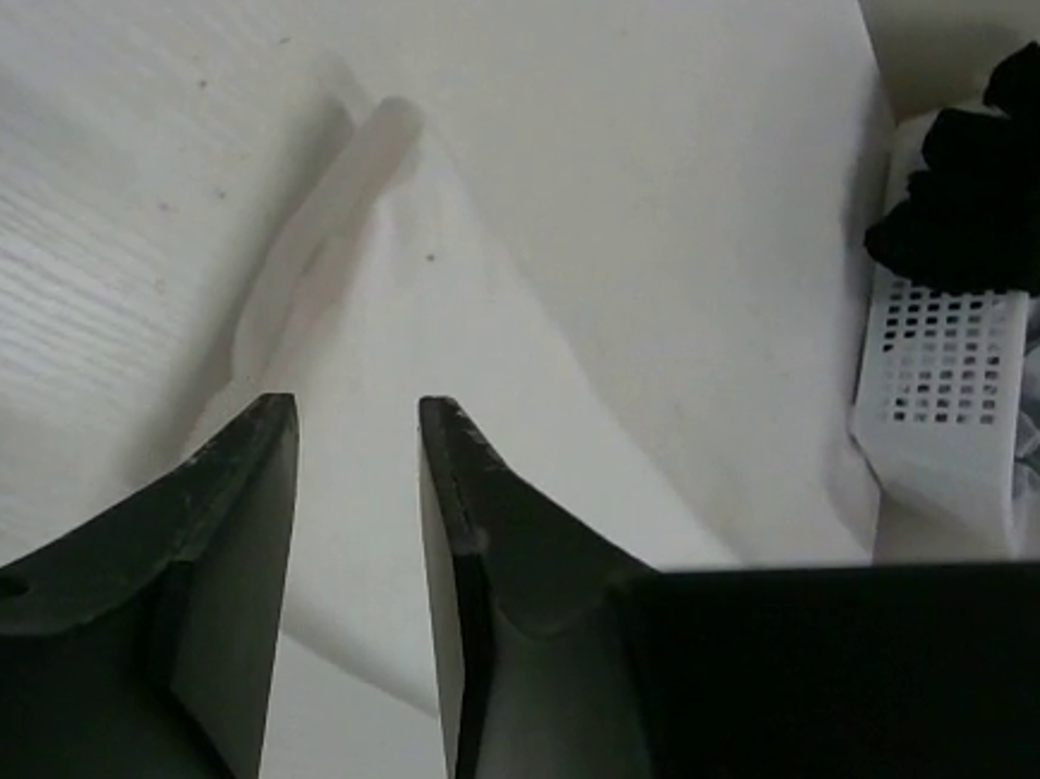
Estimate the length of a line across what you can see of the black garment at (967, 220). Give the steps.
Physical size ≈ 12.9 cm
Edges: (943, 292), (1001, 119)
Size in pixels = sqrt((1001 - 943)^2 + (292 - 119)^2) = 182 px
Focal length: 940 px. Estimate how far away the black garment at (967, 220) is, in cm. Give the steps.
Distance from the camera = focal length * physical size / size in pixels = 940 * 12.9 / 182 = 66.6 cm
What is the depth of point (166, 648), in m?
0.07
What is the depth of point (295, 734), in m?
0.24
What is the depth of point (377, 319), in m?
0.24
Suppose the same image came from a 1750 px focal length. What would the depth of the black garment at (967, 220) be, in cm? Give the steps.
Distance from the camera = focal length * physical size / size in pixels = 1750 * 12.9 / 182 = 124.0 cm
